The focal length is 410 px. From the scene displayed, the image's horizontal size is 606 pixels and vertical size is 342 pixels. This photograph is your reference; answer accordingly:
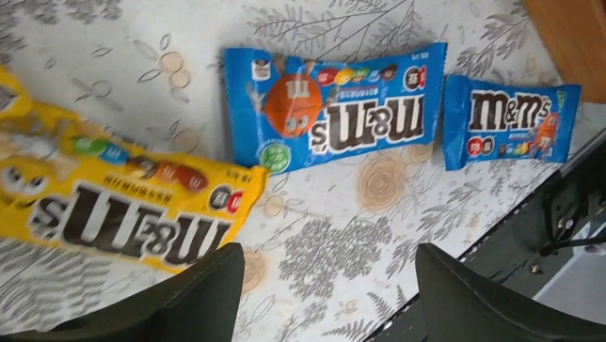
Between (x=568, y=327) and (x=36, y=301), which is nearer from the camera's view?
(x=568, y=327)

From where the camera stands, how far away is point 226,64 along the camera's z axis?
0.643ft

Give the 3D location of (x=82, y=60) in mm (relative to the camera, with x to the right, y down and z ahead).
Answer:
(-90, -45, 176)

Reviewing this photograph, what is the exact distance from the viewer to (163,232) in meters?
0.177

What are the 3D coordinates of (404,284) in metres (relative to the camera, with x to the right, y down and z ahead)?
(0.078, 0.087, 0.302)

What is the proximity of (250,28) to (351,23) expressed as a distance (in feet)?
0.194

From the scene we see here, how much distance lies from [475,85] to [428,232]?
0.368ft

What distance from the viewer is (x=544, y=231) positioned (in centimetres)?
37.4

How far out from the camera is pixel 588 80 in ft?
1.015

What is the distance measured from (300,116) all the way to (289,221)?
0.066 metres

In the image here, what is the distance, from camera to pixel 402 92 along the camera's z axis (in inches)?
9.28

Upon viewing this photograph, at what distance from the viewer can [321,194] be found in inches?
9.69

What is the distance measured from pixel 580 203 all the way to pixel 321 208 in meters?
0.293

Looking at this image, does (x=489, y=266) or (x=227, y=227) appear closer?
(x=227, y=227)

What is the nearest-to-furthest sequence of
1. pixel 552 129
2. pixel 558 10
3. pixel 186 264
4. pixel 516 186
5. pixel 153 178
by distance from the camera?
pixel 153 178
pixel 186 264
pixel 558 10
pixel 552 129
pixel 516 186

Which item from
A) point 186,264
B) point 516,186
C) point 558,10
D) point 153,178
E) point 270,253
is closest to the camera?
point 153,178

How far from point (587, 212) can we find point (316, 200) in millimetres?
308

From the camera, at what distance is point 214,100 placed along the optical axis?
20.4 centimetres

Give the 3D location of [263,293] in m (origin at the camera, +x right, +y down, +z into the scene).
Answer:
(-0.023, 0.075, 0.244)

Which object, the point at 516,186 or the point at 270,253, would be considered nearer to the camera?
the point at 270,253

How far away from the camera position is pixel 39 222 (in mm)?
159

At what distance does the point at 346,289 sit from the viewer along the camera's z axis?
10.82 inches

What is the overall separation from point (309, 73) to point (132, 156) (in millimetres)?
90
